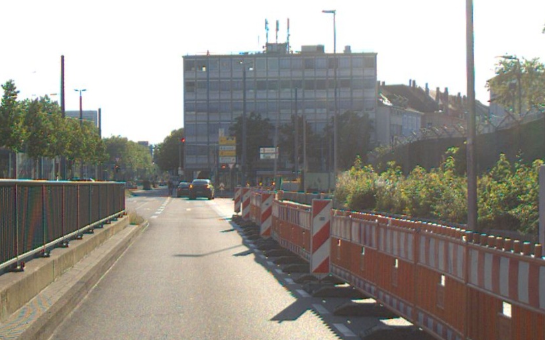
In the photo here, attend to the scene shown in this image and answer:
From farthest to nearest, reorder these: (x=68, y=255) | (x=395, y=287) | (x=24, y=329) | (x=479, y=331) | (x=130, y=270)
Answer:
(x=130, y=270)
(x=68, y=255)
(x=395, y=287)
(x=24, y=329)
(x=479, y=331)

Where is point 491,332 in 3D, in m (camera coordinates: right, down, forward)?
(1.60, 1.14, 7.95)

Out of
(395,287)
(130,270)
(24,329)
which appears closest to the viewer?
(24,329)

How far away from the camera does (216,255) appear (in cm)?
2238

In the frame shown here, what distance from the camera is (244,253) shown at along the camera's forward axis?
2351 cm

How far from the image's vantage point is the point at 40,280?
40.7ft

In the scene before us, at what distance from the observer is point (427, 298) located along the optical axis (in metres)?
10.3

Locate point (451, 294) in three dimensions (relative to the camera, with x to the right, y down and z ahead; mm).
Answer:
(1542, 1028, 9339)

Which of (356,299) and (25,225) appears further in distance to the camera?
(356,299)

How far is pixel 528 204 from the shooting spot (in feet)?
52.2

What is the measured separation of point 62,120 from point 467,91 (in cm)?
5276

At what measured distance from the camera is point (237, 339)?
10284 millimetres

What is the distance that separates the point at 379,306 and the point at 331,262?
2961mm

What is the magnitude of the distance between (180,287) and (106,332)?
15.9 ft

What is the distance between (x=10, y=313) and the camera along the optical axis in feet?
33.5

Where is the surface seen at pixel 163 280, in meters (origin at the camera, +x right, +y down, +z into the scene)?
(-1.69, 1.63, 16.46)

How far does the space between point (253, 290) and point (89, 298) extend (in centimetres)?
265

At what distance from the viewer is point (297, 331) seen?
429 inches

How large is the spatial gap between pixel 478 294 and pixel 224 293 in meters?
6.85

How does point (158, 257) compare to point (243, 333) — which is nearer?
point (243, 333)

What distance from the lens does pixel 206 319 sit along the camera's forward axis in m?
11.7

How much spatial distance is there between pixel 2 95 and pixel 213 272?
32.7 m

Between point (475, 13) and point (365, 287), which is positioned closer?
point (365, 287)
